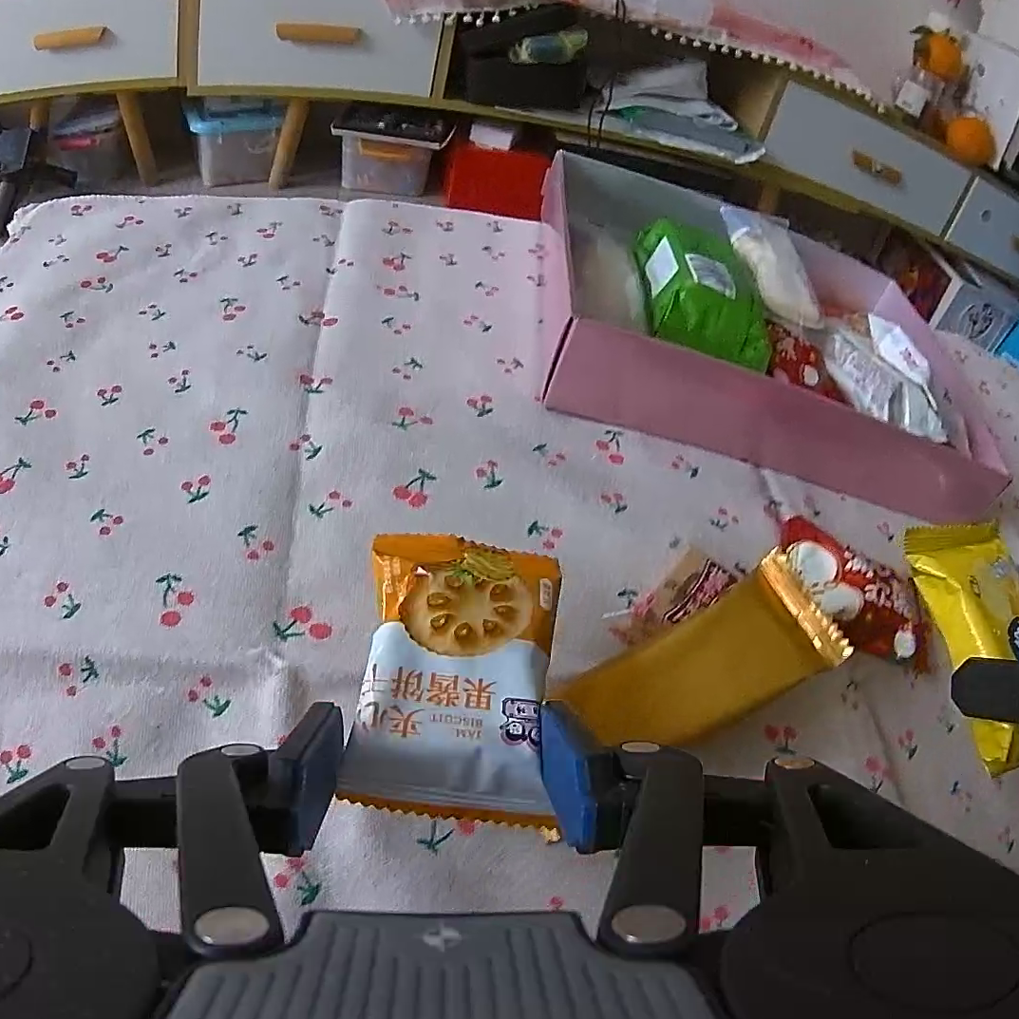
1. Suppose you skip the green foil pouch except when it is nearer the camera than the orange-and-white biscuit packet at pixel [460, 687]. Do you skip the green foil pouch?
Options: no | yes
yes
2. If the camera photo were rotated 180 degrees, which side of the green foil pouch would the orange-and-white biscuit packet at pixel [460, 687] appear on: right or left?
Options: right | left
right
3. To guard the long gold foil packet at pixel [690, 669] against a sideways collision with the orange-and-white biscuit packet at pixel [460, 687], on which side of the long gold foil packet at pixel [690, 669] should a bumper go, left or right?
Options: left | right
left
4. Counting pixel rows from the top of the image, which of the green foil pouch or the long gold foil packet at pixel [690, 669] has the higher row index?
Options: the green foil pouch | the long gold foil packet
the long gold foil packet
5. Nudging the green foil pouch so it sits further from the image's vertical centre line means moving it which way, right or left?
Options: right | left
right
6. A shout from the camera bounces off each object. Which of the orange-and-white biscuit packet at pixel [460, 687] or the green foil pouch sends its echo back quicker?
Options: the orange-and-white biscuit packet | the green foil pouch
the orange-and-white biscuit packet
